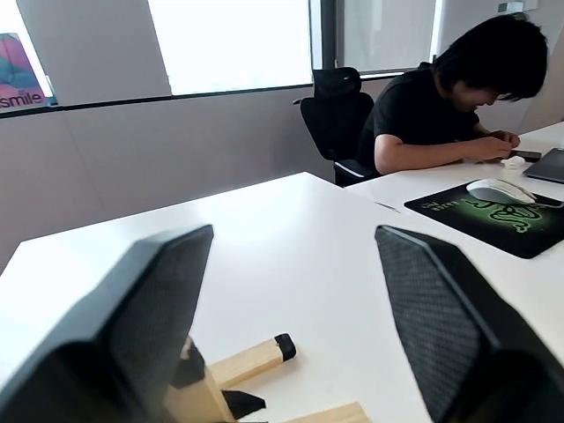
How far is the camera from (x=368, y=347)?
0.288m

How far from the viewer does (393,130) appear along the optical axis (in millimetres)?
846

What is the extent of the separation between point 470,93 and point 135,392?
3.474 ft

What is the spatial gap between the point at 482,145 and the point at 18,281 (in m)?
1.091

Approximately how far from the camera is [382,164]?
826 mm

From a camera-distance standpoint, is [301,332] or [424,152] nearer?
[301,332]

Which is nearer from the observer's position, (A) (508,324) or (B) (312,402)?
(A) (508,324)

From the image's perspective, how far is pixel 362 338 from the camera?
29.7 cm

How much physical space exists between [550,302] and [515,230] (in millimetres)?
190

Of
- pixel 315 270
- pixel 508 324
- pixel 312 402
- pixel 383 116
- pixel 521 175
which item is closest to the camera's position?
pixel 508 324

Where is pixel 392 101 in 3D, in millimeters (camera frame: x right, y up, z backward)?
(343, 398, -874)

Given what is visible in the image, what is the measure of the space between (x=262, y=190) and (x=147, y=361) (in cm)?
67.7

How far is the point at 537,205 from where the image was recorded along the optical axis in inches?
21.38

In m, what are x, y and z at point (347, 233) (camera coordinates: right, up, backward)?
(0.114, -0.018, -0.501)

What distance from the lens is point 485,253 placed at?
0.420 metres

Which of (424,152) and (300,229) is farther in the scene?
(424,152)

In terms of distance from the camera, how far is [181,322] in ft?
0.247

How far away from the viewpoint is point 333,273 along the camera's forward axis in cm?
40.2

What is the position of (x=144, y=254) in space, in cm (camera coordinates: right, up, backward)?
(-3.5, -0.8, -6.6)

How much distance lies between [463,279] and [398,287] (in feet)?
0.080

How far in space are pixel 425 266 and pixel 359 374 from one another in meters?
0.239

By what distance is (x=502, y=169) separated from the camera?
2.428 feet

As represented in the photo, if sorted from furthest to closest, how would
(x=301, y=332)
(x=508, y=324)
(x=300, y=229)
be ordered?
(x=300, y=229) → (x=301, y=332) → (x=508, y=324)
